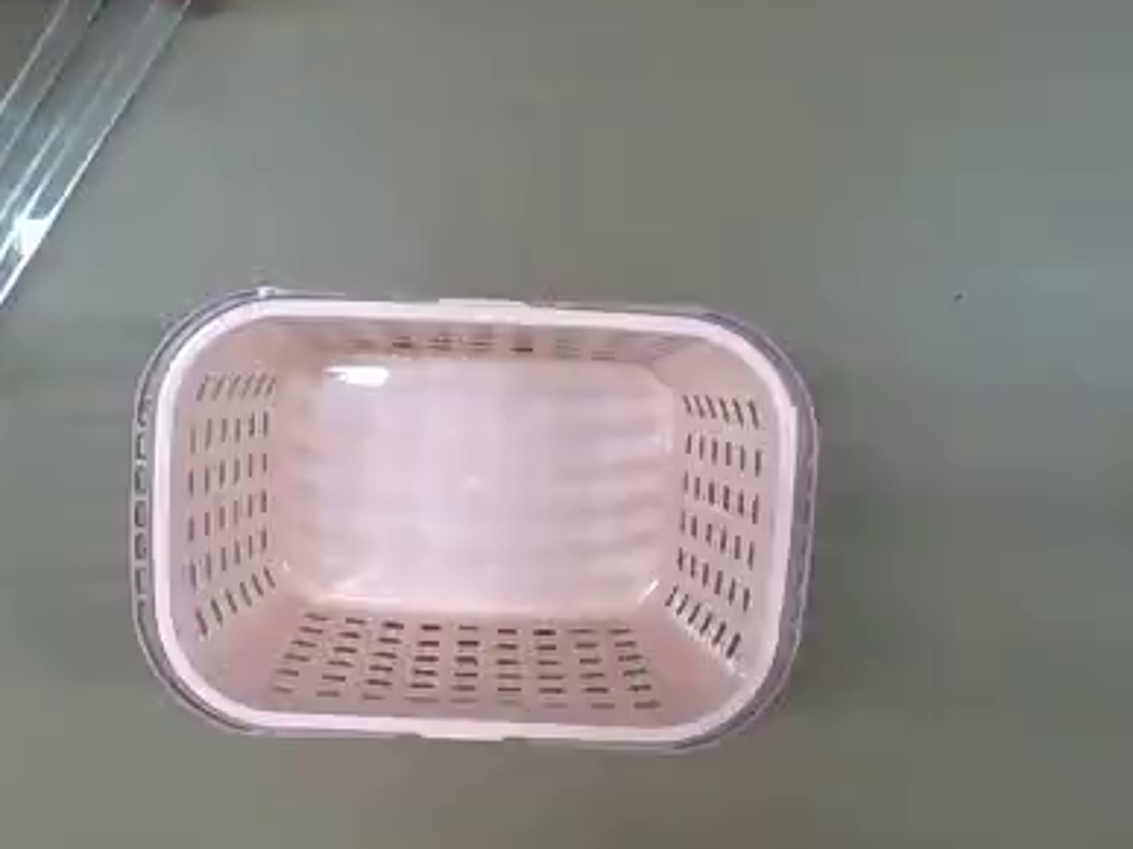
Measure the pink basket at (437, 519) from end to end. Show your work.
Real span ≈ 29.7 cm
Opposite edges: (136, 508), (809, 534)
Span in pixels = √((809 − 136)² + (534 − 508)²) = 674 px
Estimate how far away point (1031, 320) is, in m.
0.663
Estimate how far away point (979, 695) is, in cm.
70.3
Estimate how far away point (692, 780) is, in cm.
71.0
